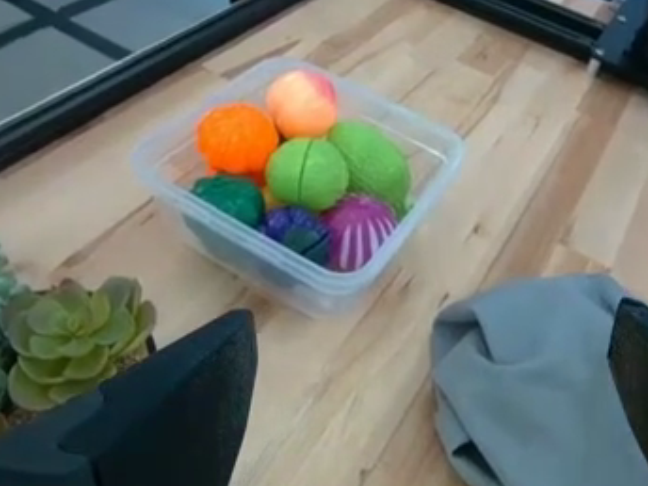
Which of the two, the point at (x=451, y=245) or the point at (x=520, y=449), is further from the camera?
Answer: the point at (x=451, y=245)
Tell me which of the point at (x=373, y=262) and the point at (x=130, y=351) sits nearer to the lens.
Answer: the point at (x=130, y=351)
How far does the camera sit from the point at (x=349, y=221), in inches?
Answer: around 15.0 in
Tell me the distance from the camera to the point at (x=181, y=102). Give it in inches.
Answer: around 20.5 in
